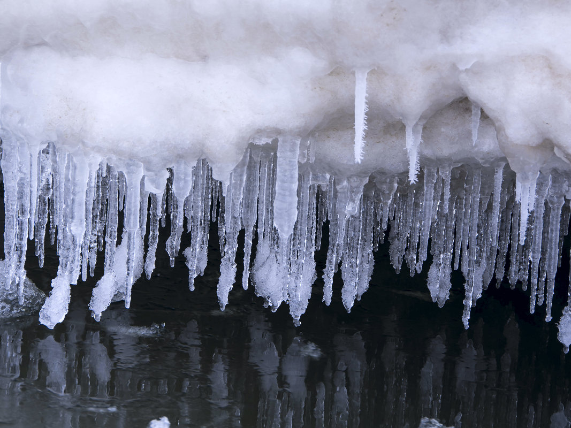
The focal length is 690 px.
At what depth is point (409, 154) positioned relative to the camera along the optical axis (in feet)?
11.3

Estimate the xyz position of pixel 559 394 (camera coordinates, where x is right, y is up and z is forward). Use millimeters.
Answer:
(1649, -1087, 4145)

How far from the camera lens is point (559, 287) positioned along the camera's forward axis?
6.44 meters

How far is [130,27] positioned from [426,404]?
256 cm

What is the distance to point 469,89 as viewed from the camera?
3.05 m

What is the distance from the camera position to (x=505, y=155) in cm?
327

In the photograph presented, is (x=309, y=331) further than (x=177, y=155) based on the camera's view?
Yes

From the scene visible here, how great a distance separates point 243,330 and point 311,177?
1.41m

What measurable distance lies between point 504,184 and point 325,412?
6.72ft

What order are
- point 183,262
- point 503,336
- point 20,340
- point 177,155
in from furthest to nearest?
point 183,262, point 503,336, point 20,340, point 177,155

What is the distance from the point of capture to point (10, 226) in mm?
3833

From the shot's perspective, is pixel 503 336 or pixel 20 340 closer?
pixel 20 340

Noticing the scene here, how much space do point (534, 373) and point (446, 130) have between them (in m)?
1.82

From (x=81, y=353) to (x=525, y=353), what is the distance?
2.96m

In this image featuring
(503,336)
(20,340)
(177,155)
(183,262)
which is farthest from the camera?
(183,262)

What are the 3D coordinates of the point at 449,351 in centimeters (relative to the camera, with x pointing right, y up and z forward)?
(114, -95, 477)

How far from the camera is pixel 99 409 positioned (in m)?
3.58

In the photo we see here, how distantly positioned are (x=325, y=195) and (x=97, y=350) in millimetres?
2198

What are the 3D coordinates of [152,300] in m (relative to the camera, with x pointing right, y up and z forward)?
(-1.02, -0.67, 5.32)

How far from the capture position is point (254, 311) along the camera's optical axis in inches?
210

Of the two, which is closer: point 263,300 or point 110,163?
point 110,163

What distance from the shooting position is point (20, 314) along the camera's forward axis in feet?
15.4

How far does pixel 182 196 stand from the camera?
363cm
